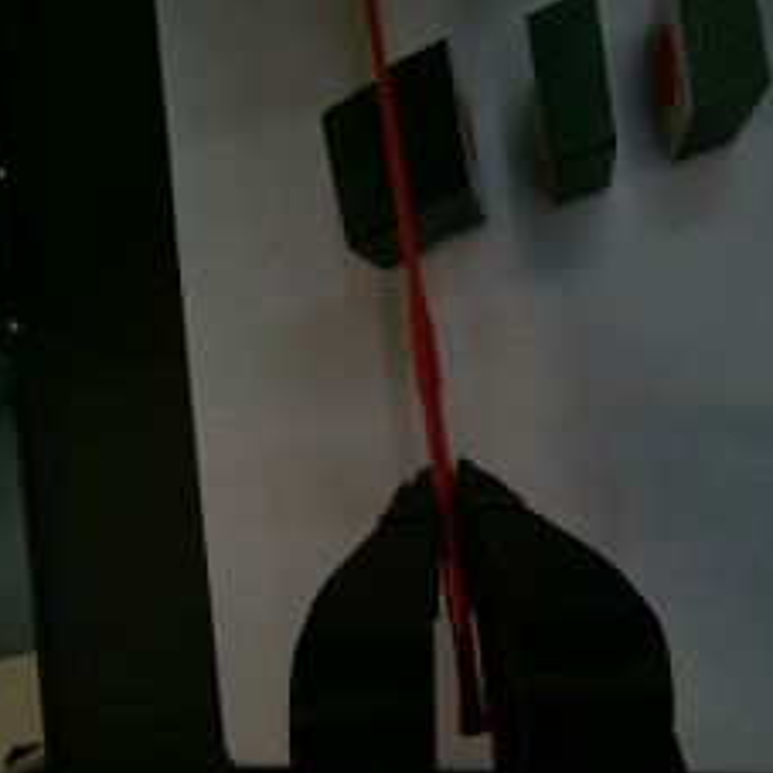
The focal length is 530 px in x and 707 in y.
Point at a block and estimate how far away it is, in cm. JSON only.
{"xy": [577, 110], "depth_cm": 14.3}
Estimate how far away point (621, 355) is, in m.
0.176
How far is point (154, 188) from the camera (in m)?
0.219
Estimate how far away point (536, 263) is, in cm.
18.1
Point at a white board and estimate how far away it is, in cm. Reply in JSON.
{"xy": [665, 366], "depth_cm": 17.2}
